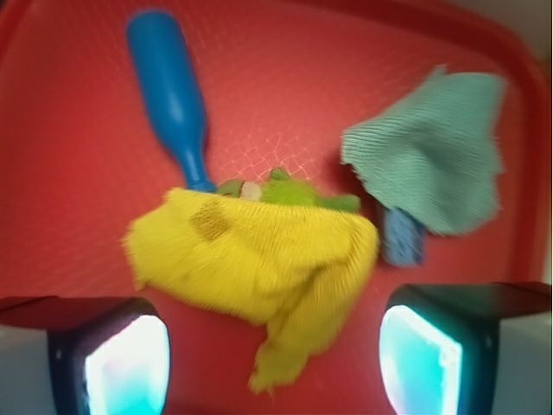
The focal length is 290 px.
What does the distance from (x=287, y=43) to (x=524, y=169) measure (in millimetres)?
177

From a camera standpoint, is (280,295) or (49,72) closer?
(280,295)

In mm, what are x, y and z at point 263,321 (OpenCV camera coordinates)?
(1, 54, 140)

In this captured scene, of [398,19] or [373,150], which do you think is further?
[398,19]

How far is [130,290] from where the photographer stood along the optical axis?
16.7 cm

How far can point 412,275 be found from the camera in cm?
17.1

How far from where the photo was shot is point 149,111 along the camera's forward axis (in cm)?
15.7

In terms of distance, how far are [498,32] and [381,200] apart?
0.153 metres

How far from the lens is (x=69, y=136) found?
169mm

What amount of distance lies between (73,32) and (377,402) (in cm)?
30.4

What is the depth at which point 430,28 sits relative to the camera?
178mm

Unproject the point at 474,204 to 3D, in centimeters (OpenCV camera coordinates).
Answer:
(11.9, -0.4, 15.4)

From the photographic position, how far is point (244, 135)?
0.570 feet

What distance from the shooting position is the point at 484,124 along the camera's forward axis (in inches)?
5.03

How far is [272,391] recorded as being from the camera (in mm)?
166

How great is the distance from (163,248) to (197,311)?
5.4 centimetres

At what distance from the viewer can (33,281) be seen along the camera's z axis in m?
0.164

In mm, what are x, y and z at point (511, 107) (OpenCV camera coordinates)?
(172, -72, 180)

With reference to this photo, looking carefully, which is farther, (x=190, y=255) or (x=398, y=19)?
(x=398, y=19)

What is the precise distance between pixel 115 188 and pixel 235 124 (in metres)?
0.082

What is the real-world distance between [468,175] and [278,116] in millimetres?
110
